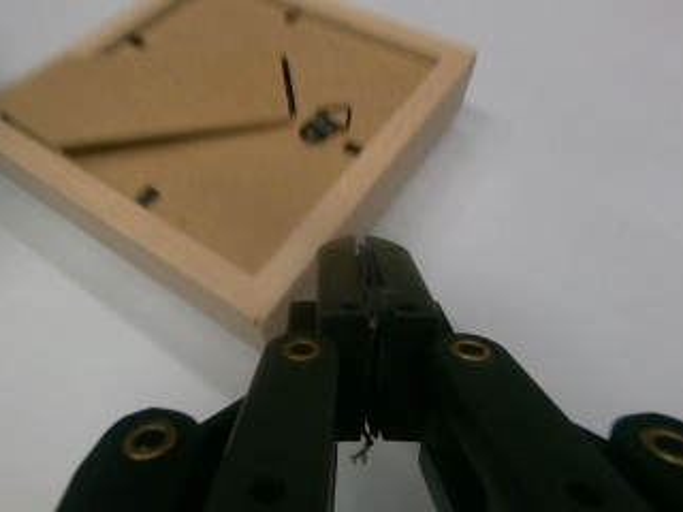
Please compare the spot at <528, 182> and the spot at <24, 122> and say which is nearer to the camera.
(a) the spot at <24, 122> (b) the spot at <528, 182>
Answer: a
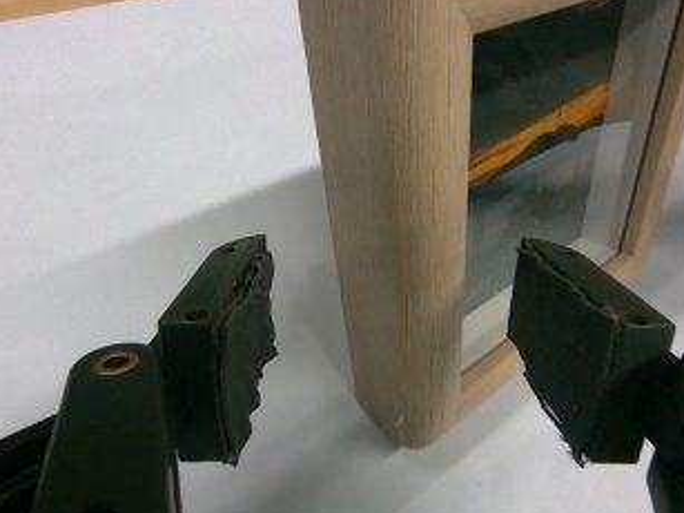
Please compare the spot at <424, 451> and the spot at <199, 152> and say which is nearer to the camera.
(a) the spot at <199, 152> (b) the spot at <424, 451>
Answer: b
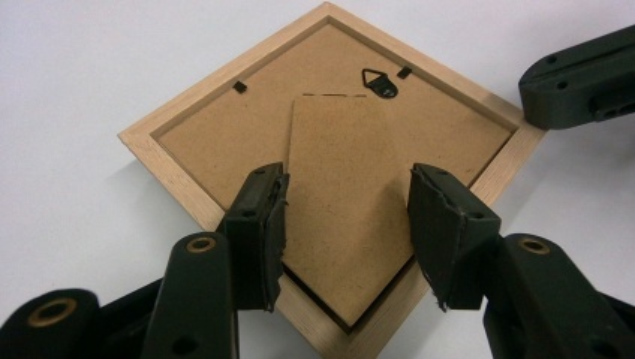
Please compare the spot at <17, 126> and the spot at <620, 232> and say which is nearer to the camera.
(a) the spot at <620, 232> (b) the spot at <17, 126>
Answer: a
